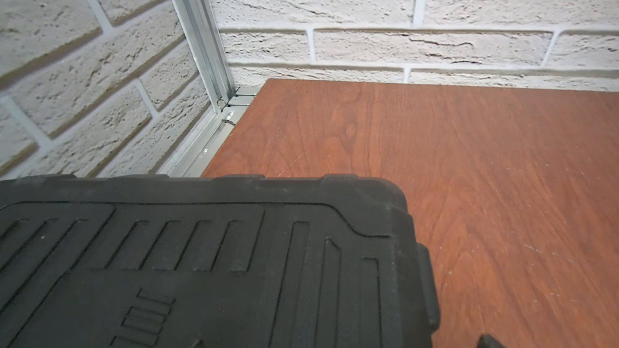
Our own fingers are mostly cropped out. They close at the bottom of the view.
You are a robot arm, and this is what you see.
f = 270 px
Looking at the gripper, is the black tool case at (x=108, y=271) off to its left or its right?
Answer: I'm going with left.
How far should I advance the hand so its fingertips are level with the black tool case at (x=108, y=271)? Roughly is fine.
Answer: Still 4cm.
